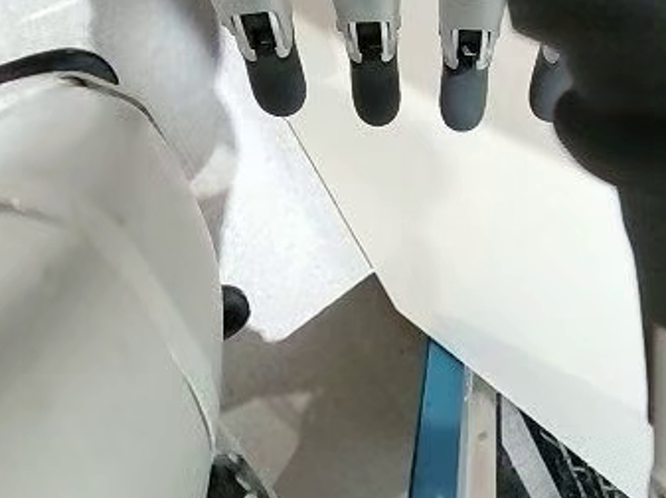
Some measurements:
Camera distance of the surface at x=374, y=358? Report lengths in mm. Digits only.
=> 738
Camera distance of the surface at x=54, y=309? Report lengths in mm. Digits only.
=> 179
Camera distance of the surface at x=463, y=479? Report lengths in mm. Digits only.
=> 473
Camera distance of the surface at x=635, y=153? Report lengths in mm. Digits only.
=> 57
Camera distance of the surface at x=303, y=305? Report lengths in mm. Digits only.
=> 690
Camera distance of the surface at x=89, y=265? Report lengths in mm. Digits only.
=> 195
